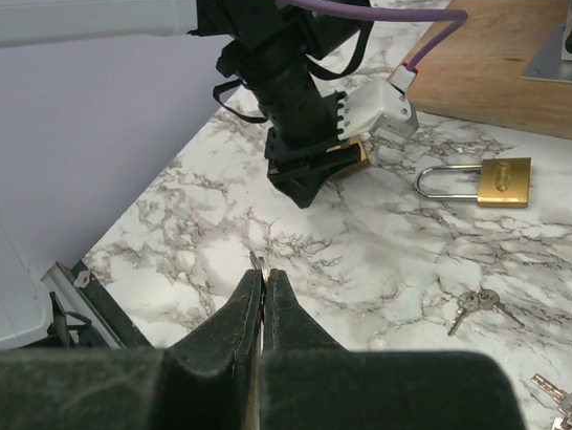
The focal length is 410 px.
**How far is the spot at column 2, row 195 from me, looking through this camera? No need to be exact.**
63 cm

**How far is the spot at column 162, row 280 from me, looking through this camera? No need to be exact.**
57 cm

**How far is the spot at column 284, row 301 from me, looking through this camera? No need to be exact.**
11 cm

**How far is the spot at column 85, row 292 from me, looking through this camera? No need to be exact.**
64 cm

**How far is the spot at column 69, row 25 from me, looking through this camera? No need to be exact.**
27 cm

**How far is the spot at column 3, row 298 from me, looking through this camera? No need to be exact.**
37 cm

